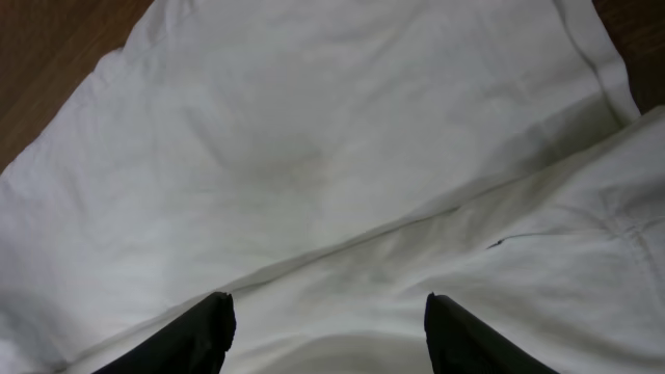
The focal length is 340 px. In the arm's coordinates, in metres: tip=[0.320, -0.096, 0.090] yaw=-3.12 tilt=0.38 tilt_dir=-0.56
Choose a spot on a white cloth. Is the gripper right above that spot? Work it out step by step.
White cloth: pixel (287, 124)
Where the gripper would land: (387, 210)
Offset right in the picture ~ -0.061 m
Offset up in the picture ~ 0.045 m
Picture right, in the arm's axes = (cos(yaw), sin(yaw)) = (cos(-3.12), sin(-3.12)) = (-1.000, -0.022)
Picture up, in the arm's axes = (-sin(yaw), cos(yaw)) = (0.022, -1.000)
Move = offset right * picture right + offset up * picture up = -0.061 * (-1.000, -0.022) + 0.045 * (0.022, -1.000) = (0.062, -0.044) m
Goal = tip + move = (0.320, -0.096) + (0.062, -0.044) = (0.382, -0.140) m
Distance to move = sqrt(0.062**2 + (-0.044)**2) = 0.076 m
Lined up (within 0.02 m)? 0.076 >= 0.02, so no
